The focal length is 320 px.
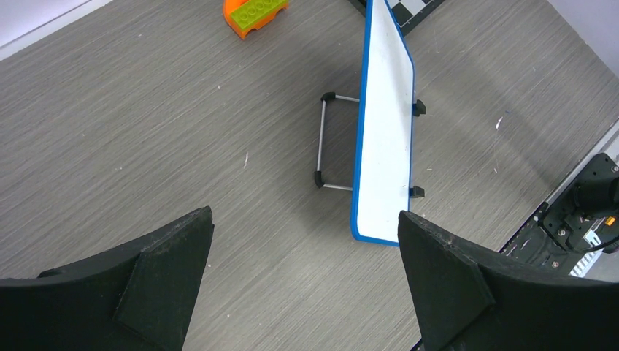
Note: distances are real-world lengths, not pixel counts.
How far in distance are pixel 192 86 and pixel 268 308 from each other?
34.9 cm

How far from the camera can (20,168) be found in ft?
1.395

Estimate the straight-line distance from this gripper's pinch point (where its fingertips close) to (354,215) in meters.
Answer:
0.156

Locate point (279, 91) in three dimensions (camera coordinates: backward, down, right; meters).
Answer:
(-0.505, -0.137, -0.048)

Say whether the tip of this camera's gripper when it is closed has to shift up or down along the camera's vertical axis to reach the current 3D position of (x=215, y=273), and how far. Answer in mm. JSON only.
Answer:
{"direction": "down", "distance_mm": 117}

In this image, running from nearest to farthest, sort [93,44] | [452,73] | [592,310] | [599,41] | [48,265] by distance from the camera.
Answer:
[592,310], [48,265], [93,44], [452,73], [599,41]

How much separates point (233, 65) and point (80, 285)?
0.486m

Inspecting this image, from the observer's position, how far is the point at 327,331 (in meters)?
0.450

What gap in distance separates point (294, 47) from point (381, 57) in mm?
203

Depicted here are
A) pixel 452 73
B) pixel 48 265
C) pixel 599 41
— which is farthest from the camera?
pixel 599 41

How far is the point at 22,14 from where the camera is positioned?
0.455 metres

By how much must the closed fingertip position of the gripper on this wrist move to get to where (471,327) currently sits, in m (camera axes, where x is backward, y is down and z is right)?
(0.067, 0.022, 0.045)

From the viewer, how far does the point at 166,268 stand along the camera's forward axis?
0.101 m

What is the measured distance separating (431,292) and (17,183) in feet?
1.762

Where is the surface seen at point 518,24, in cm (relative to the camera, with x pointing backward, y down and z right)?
(-60.8, -29.8, 40.8)

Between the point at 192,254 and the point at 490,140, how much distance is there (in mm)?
570

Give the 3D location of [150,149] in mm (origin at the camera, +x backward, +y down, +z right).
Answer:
(-457, -41, -232)

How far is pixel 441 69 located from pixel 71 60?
597 mm

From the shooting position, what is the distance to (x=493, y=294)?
0.073m

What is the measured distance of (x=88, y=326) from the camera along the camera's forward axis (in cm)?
6.6

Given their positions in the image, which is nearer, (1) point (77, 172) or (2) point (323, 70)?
(1) point (77, 172)

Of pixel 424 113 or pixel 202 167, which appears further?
pixel 424 113

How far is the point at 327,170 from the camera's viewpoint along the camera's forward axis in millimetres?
494

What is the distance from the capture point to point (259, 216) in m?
0.464

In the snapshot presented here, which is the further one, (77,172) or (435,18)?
(435,18)

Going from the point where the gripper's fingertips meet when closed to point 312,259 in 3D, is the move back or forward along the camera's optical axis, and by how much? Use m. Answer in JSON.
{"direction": "forward", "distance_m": 0.316}

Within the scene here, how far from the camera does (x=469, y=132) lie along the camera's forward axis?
0.547m
